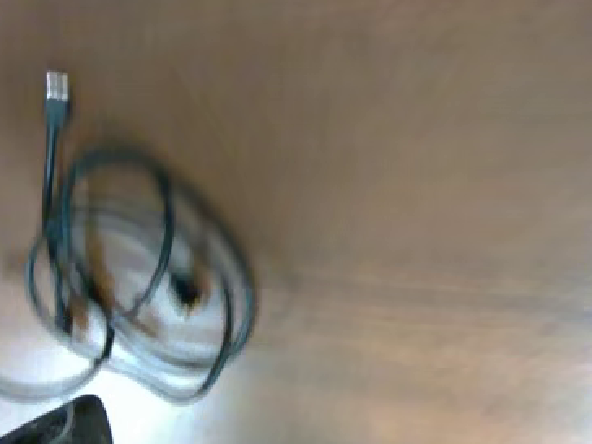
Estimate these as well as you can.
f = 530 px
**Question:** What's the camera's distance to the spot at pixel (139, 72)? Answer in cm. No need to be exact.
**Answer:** Looks like 36 cm.

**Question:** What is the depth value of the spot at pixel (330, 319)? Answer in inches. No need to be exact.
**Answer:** 13 in, roughly.

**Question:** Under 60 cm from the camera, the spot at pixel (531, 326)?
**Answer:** yes

